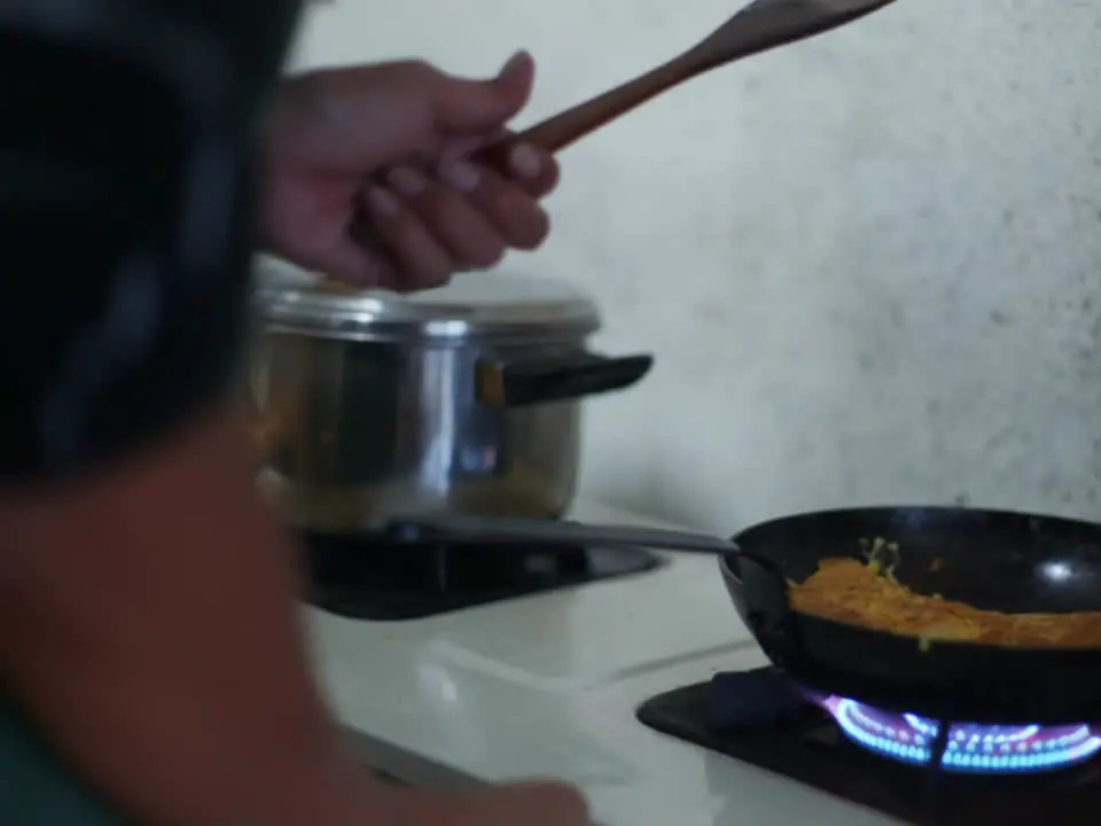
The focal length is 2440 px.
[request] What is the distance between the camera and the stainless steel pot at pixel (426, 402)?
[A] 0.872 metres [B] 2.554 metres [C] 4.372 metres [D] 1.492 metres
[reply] D
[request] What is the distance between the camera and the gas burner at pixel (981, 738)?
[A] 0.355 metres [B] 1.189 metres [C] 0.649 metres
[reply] B
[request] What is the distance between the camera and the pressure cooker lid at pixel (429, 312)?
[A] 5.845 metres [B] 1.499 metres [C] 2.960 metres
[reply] B
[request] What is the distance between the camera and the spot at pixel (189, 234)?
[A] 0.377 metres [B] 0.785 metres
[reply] B
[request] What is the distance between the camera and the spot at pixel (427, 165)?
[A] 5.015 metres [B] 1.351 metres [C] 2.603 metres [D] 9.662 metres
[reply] B
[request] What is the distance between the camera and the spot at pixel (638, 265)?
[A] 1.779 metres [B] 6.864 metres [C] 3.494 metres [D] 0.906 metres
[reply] A
